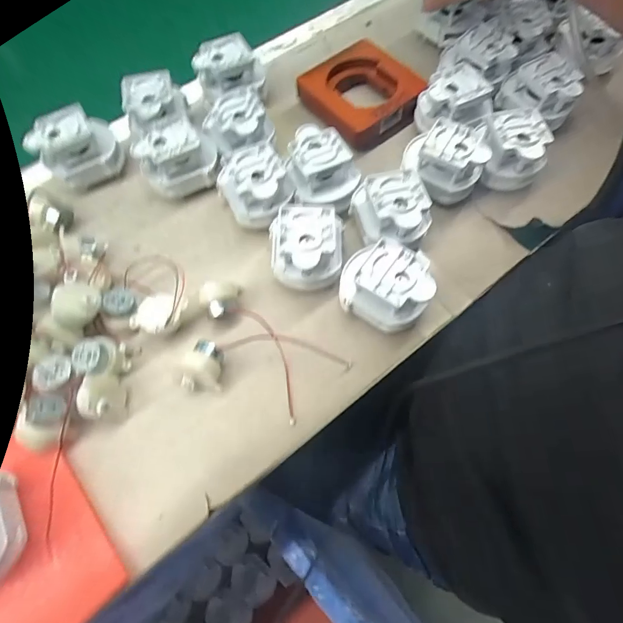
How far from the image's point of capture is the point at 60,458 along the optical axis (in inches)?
11.03

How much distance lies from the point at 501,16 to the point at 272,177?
323 mm

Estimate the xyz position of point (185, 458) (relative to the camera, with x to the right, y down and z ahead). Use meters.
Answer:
(-0.092, 0.107, 0.284)

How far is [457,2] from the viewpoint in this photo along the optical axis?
41.3 centimetres

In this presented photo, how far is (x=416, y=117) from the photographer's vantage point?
1.315 feet

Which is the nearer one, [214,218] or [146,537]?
[146,537]

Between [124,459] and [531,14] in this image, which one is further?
[531,14]

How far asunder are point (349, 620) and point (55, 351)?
1.221ft

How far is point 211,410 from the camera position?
299 mm

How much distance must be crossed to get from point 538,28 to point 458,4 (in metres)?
0.086

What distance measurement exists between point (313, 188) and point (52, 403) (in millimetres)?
263

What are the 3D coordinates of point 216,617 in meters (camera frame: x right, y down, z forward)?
(-0.144, 0.461, 0.587)

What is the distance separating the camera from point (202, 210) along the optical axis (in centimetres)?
36.5

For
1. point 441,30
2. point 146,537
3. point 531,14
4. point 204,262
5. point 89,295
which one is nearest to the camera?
point 146,537

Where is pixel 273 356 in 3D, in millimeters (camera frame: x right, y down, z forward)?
(-31, 37, 313)

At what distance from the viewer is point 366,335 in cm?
32.2

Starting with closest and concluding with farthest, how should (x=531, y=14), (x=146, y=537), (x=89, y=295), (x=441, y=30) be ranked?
(x=146, y=537) → (x=89, y=295) → (x=531, y=14) → (x=441, y=30)

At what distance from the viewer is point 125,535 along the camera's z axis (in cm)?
26.3

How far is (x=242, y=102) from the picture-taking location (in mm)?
349

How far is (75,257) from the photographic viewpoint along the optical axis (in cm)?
31.6

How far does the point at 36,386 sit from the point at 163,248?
14.4cm

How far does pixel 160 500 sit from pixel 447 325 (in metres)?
0.255

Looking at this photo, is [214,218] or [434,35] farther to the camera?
[434,35]
